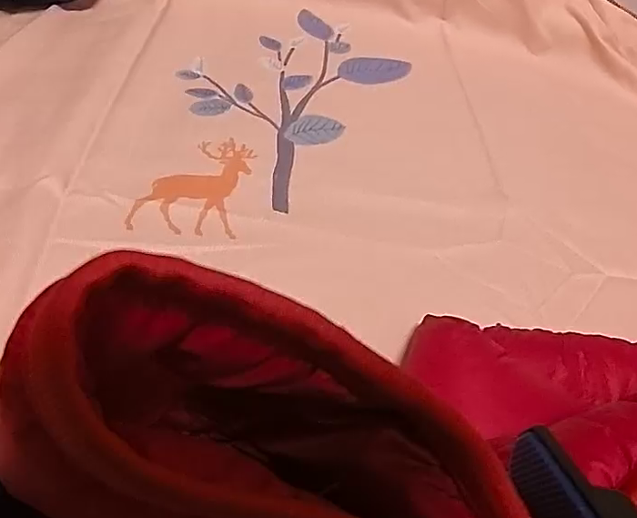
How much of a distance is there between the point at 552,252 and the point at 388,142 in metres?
0.12

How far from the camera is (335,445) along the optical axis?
0.10 m

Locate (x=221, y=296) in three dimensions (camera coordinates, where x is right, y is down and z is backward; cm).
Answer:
(-1.5, 0.6, -8.6)

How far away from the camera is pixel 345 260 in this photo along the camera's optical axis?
27.7 centimetres

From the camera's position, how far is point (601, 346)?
0.790 ft

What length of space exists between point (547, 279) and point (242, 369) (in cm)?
24.4

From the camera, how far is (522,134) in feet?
1.26

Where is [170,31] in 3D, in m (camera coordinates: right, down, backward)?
(-0.113, -0.178, -0.401)

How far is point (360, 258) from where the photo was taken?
0.28 meters

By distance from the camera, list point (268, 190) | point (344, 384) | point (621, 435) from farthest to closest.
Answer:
point (268, 190), point (621, 435), point (344, 384)

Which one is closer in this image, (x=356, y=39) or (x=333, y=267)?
(x=333, y=267)

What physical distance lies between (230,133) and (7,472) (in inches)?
10.80

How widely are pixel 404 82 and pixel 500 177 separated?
0.11m

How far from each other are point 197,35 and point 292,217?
204mm

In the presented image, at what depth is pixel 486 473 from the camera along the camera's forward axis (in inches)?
3.73

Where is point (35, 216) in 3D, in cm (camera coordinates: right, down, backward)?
(-14.5, -2.3, -26.2)

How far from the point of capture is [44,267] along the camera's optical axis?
244 millimetres

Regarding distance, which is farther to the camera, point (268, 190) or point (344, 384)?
point (268, 190)

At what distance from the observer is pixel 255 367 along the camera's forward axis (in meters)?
0.10

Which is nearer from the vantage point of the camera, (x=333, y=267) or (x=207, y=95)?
(x=333, y=267)

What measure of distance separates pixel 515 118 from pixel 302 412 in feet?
1.18

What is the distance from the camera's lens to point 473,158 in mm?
353

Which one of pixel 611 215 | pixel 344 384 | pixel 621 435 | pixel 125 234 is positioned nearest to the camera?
pixel 344 384
